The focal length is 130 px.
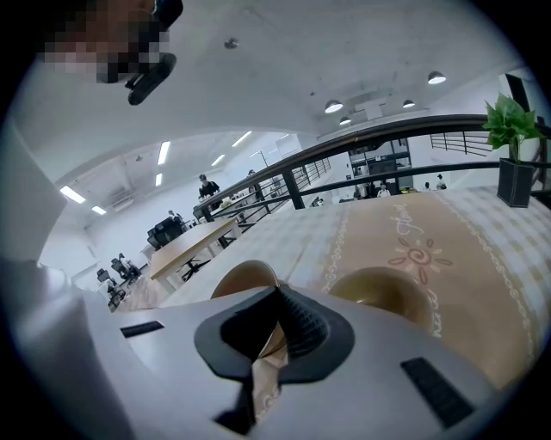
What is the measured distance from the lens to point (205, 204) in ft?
4.970

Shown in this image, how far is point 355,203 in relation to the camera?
1.425ft

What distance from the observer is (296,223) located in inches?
18.96

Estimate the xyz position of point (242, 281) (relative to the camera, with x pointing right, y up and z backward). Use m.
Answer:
(-0.047, -0.078, -0.154)

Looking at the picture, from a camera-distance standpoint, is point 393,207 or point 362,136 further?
point 362,136

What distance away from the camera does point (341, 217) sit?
1.272 ft

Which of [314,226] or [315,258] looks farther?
[314,226]

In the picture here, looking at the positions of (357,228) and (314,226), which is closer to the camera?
(357,228)

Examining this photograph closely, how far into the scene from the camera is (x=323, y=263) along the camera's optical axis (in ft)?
0.835

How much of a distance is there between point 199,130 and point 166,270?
2.083 meters

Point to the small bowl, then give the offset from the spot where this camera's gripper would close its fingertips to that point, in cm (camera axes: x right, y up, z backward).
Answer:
[380,287], offset (13.9, -3.4, -2.7)

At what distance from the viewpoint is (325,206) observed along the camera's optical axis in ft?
1.700

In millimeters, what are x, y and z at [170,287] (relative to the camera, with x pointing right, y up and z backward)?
(-734, -453, -671)

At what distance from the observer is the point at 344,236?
0.302m

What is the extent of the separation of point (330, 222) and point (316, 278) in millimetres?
216

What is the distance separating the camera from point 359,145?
1.627ft

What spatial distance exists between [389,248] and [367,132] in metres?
0.533

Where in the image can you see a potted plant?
[515,167]

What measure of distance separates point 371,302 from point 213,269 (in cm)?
44.0
